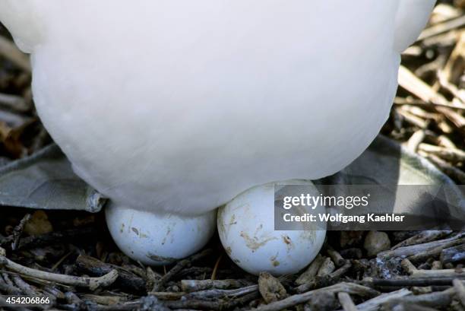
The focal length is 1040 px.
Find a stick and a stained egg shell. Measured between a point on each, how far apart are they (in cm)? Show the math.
Stick: pixel (106, 268), depth ≈ 49.4 cm
Stained egg shell: pixel (158, 233), depth ≈ 48.8 cm
Gap across the image ≈ 3.0 cm
Depth gap = 49.4 - 48.8 = 0.6 cm
Distance = √(gap across the image² + depth gap²) = √(3.0² + 0.6²) = 3.1 cm
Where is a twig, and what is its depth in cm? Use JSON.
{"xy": [210, 284], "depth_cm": 47.7}
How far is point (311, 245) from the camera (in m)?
0.477
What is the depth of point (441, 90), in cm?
61.3
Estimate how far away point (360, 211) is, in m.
0.515
